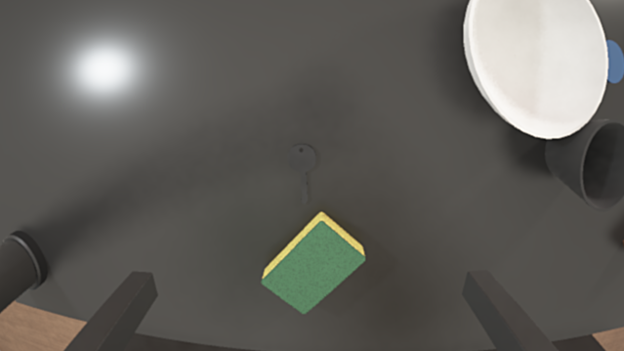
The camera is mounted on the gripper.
Should the end effector go left or right so it's aligned with the bowl at pixel 536,53?
right
Sideways, where's the cup at pixel 601,162 compared to the fingertips? Report lengths in cm. Number only. Positive means right.
32
How do I reposition the tool tip sideways and up or down so it's aimed at the point at 44,128? Report lengths in cm. Number only. Positive means right and up.
[-32, 4]
Test item: indicate whether the point at 589,257 is located left or right of the gripper.
right
For the next grasp on the point at 489,218, shift left or shift right?
right
